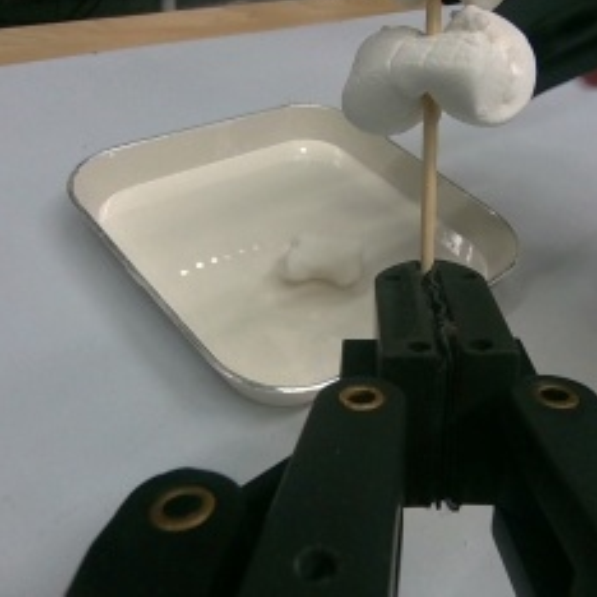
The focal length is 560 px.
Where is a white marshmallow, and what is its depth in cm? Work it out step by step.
Pixel: (325, 258)
Endpoints: (285, 255), (361, 263)
Size in pixels = √((361 − 285)² + (263 − 255)²) = 76 px
Physical size ≈ 3.2 cm
Distance = focal length × physical size / size in pixels = 560 × 3.2 / 76 = 23.6 cm
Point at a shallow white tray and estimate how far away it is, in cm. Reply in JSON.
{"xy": [197, 197], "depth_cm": 25.3}
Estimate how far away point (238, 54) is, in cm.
37.1
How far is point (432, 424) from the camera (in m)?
0.08
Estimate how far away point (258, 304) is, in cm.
21.5
